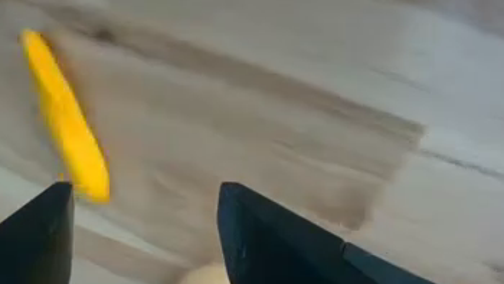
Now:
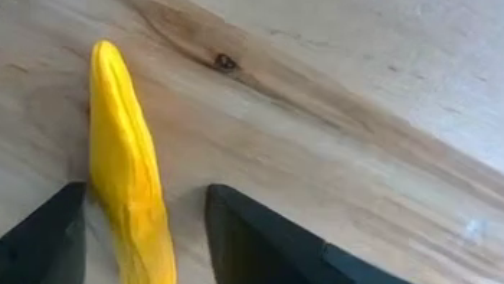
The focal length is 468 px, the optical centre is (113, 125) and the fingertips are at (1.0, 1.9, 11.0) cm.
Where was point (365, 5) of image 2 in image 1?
out of view
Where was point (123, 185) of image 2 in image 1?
[62, 127]
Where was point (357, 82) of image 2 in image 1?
[189, 35]
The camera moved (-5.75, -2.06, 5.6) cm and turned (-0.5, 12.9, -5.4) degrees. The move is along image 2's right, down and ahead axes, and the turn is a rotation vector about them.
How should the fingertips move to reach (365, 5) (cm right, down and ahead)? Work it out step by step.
Match in image 1: out of view, so can't triangulate
Estimated depth: about 9.0 cm
Right of the camera = (x - centre x) * depth / focal length = (365 - 113) * 9.0 / 468 = 4.8 cm
Down from the camera = (y - centre y) * depth / focal length = (5 - 125) * 9.0 / 468 = -2.3 cm
Offset = (right, down, depth) - fingertips = (4.8, -2.3, 9.0) - (1.0, 1.9, 11.0) = (3.8, -4.2, -2.0) cm
Between the fingers? no
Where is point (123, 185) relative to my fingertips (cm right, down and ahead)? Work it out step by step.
Match in image 1: (62, 127)
Lens distortion: small
With the camera's turn undone = (62, 127) rotated by (0.5, -12.9, 5.4) degrees = (-49, 113)
Shift in x = -49 - 123 = -172 px
Pixels from centre = -49 - 113 = -162 px
Depth = (focal length * move right - pixels from centre * move ahead) / shift = (468 * (-5.75) - (-162) * 5.6) / (-172) = (-2691 - (-907.2)) / (-172) = -1783.8 / (-172) = 10.4 cm
Right of the camera = (x - centre x) * depth / focal length = (123 - 113) * 10.4 / 468 = 0.2 cm
Down from the camera = (y - centre y) * depth / focal length = (185 - 125) * 10.4 / 468 = 1.3 cm
Offset = (right, down, depth) - fingertips = (0.2, 1.3, 10.4) - (1.0, 1.9, 11.0) = (-0.8, -0.6, -0.6) cm
Between the fingers? yes
